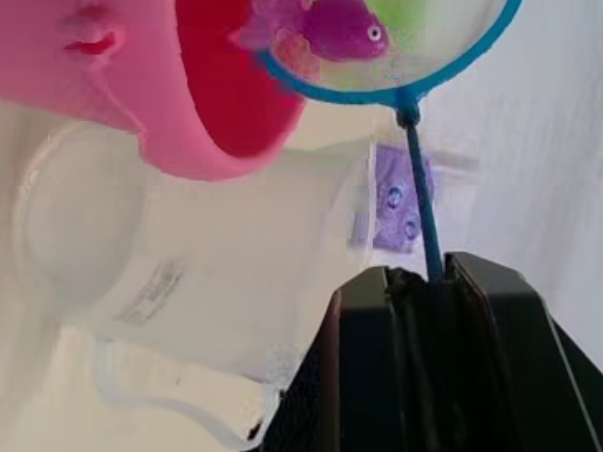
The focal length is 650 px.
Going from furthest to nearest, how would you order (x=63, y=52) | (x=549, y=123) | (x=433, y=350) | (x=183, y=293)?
(x=549, y=123) > (x=183, y=293) > (x=63, y=52) > (x=433, y=350)

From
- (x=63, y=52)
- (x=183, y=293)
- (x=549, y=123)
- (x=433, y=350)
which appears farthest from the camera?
(x=549, y=123)

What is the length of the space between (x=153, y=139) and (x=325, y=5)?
0.060 meters

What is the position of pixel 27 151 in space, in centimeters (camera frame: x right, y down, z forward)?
(-8.5, -2.3, 21.4)

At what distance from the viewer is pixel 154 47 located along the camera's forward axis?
0.411 feet

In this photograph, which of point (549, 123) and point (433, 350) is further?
point (549, 123)

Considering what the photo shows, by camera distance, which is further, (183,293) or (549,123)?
(549,123)

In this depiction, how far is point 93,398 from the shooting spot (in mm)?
267

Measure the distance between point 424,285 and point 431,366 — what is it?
0.52 inches

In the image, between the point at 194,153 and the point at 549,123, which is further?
the point at 549,123

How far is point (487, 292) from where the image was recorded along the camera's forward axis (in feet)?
0.228

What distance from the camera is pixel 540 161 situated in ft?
2.182

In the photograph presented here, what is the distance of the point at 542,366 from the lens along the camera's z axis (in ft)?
0.201

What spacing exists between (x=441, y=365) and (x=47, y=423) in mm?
221

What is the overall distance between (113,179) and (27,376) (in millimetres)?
76

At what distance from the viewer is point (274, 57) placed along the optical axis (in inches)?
6.77

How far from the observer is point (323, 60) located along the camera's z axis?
0.174m

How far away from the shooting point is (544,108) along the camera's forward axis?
0.656m

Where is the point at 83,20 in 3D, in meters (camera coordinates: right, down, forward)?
(-0.040, -0.037, 0.125)

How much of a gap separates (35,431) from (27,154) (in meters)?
0.104

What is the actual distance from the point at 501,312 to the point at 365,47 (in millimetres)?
122

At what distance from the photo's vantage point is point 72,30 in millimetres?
128

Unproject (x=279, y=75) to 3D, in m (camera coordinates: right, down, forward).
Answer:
(-0.005, -0.039, 0.171)
